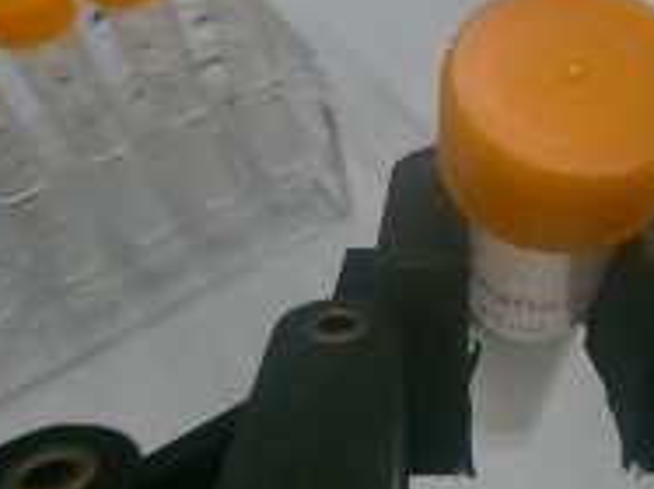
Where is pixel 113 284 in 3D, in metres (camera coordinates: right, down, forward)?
(-0.065, 0.012, 0.255)

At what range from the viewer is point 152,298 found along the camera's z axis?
26.8 centimetres

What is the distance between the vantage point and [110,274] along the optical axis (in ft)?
0.82

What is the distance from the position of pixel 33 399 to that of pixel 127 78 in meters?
0.10

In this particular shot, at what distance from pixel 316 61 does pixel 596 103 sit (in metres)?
0.18

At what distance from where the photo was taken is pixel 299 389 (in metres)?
0.07

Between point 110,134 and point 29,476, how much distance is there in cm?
16.5

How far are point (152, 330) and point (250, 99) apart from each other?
0.286 ft

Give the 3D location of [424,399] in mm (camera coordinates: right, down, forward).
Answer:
(10, 16, 77)

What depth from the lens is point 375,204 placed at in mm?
285

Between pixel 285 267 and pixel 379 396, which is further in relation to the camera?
pixel 285 267

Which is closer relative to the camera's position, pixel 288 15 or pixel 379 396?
pixel 379 396

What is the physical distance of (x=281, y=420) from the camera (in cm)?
6.2

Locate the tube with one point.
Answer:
(554, 232)

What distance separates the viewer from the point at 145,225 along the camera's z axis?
24.6 cm

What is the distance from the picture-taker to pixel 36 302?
9.60 inches

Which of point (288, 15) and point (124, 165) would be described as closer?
point (124, 165)

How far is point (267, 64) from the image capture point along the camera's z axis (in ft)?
0.74
